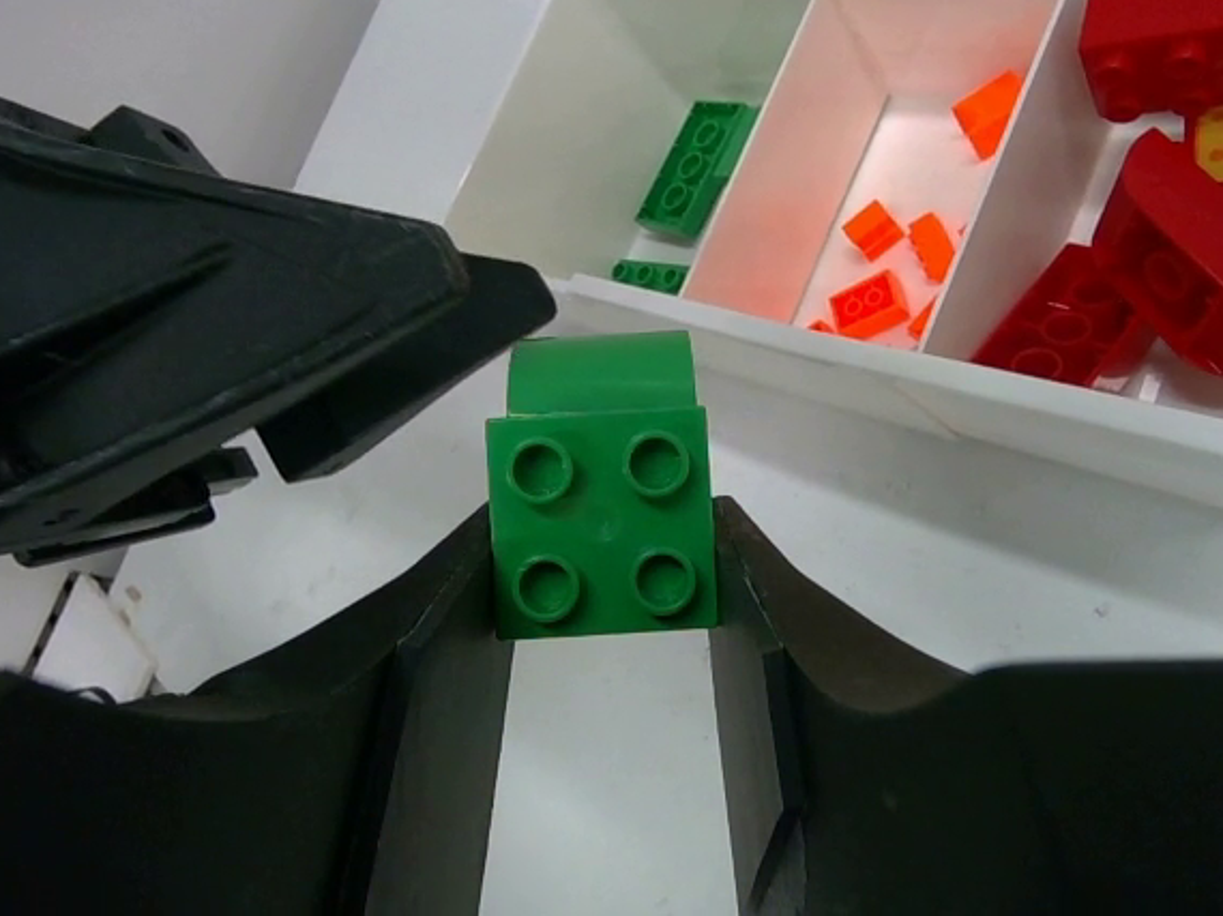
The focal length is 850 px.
Query: In a left-right mirrored copy of the photo, which side of the red lego near (1185, 41) is the long green lego near (599, 464) on, left or right?
Result: Right.
Query: If the image were rotated 180 degrees, which side would the red lego near (1185, 41) be on, right or left?
Result: Left.
Query: If you scatter-plot the objects' pixel coordinates on matplotlib's default y-up axes without inverting them, which of the long green lego near (599, 464) or the red lego near (1185, 41) is plotted higher?
Result: The long green lego.
